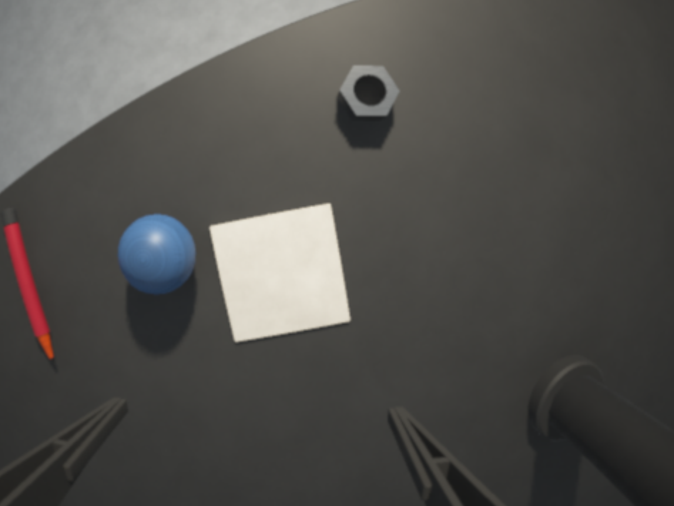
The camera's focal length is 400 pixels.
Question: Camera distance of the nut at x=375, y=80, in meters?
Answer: about 0.283 m

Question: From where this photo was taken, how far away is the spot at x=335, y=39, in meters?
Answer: about 0.286 m

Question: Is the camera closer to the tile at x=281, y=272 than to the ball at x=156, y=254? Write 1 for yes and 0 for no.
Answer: 0

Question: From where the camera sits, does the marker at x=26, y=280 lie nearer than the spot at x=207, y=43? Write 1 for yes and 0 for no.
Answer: 1

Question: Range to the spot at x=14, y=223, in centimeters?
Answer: about 26.1 cm

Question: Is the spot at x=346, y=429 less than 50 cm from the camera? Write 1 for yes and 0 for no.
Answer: 1

